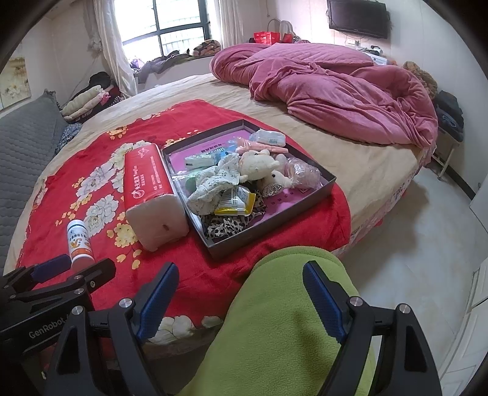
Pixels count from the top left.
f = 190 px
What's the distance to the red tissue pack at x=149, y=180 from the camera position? 23.5 centimeters
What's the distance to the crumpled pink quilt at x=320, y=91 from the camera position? 41.1 centimeters
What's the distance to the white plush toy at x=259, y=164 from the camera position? 24.2 centimeters
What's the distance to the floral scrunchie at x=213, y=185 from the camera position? 22.9 centimeters
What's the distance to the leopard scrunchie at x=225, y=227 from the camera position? 23.8 centimeters
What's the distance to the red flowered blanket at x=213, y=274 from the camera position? 22.4 centimeters
